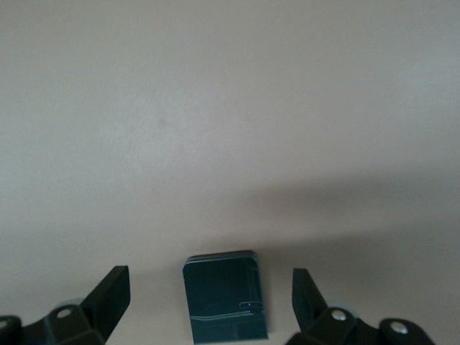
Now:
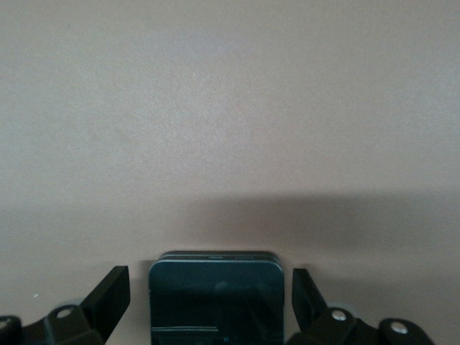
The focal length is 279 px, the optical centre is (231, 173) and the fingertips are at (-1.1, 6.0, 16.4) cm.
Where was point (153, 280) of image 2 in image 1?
[187, 278]
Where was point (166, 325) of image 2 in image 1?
[203, 315]
